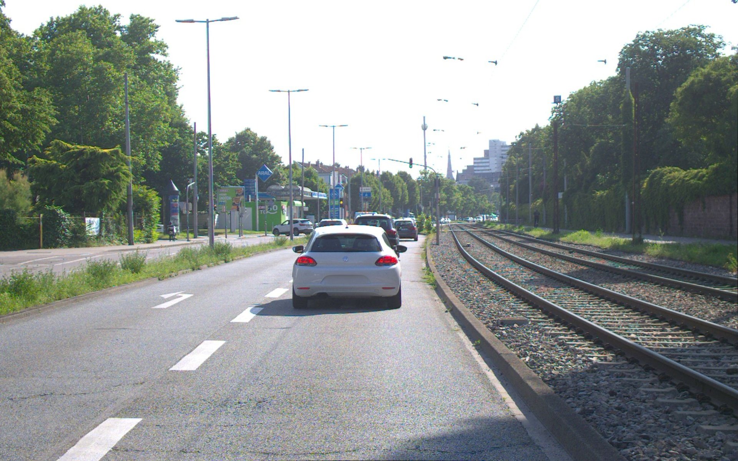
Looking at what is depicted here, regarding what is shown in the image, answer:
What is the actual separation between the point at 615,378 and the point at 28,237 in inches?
2525

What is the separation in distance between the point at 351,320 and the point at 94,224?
2301 inches

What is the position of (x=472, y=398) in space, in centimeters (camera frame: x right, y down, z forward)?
(91, 147, 1130)

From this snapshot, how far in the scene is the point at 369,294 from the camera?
2048cm

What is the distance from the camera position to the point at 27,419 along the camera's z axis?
1018 centimetres

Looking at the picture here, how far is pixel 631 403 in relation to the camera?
1005 cm

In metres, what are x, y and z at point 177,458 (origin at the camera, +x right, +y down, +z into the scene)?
(-1.23, 1.50, 8.54)

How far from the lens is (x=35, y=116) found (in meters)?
55.2

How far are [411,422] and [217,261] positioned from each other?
110 feet

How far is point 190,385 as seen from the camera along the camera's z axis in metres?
12.2

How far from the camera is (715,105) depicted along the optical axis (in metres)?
55.5

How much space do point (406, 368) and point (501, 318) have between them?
5.91 meters

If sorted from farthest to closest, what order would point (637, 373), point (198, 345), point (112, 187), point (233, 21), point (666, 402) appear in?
1. point (112, 187)
2. point (233, 21)
3. point (198, 345)
4. point (637, 373)
5. point (666, 402)

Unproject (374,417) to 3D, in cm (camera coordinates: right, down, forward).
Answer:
(6, 147, 1014)

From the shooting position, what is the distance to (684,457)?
26.1 ft

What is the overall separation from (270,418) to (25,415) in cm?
194

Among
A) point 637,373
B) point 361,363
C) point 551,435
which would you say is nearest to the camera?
point 551,435

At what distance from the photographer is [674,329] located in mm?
17715

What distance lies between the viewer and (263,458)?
848 cm

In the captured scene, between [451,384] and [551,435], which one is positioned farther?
[451,384]

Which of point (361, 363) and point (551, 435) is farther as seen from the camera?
point (361, 363)

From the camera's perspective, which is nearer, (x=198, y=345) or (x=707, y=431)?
(x=707, y=431)

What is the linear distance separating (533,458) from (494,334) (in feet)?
24.8
